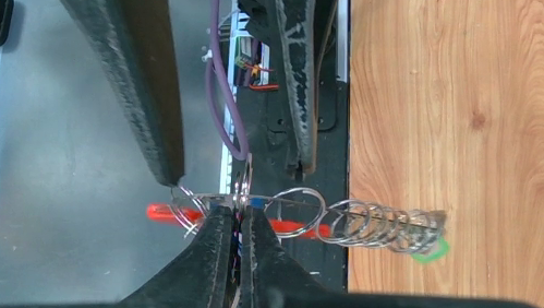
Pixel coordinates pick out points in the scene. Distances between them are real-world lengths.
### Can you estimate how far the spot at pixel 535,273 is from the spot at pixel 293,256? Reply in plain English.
As the crow flies, the spot at pixel 293,256 to the spot at pixel 535,273 is 20.5cm.

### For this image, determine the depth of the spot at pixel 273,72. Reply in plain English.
The camera's distance to the spot at pixel 273,72 comes out to 49.7cm.

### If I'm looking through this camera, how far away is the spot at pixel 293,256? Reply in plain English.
The estimated depth of the spot at pixel 293,256 from the camera is 45.5cm.

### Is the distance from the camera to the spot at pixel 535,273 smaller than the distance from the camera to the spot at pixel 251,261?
No

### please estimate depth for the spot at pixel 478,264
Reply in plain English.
The image puts the spot at pixel 478,264 at a depth of 41.5cm.

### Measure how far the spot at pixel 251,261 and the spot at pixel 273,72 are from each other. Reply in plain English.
The estimated distance from the spot at pixel 273,72 to the spot at pixel 251,261 is 41.5cm.

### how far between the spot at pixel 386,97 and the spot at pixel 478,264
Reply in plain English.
Measured in 3D, the distance from the spot at pixel 386,97 to the spot at pixel 478,264 is 17.2cm.

